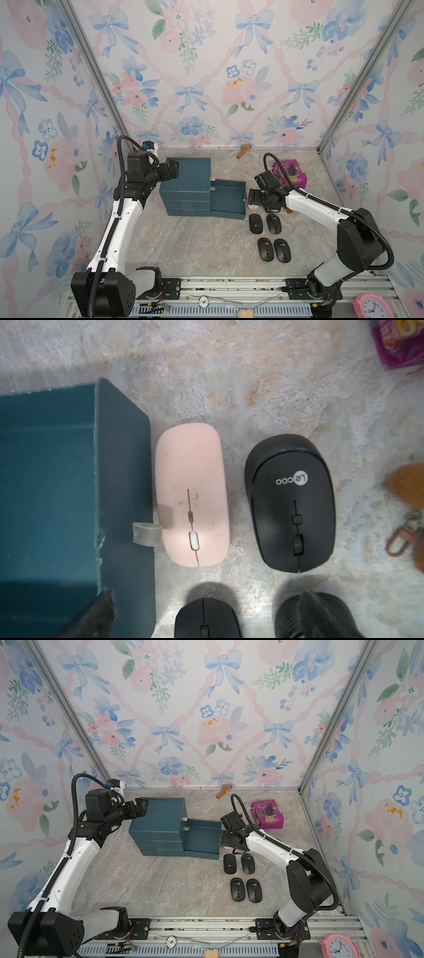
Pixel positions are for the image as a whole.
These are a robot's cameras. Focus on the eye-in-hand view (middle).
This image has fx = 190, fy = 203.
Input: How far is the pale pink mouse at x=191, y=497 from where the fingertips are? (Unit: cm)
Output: Something like 7.3 cm.
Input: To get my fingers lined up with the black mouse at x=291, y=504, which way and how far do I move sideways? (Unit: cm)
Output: Maybe 5.5 cm to the right.
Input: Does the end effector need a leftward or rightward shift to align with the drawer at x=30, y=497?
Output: Left, judging by the image.
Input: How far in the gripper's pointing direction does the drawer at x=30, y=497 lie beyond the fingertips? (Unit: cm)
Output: 10.8 cm or so.
